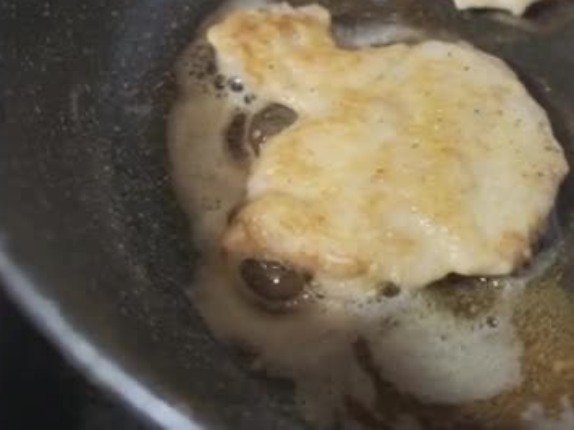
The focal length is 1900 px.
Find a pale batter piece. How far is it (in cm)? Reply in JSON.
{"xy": [385, 157], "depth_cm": 50.6}
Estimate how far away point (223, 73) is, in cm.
53.7
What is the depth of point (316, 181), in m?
0.499
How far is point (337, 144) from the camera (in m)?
0.508
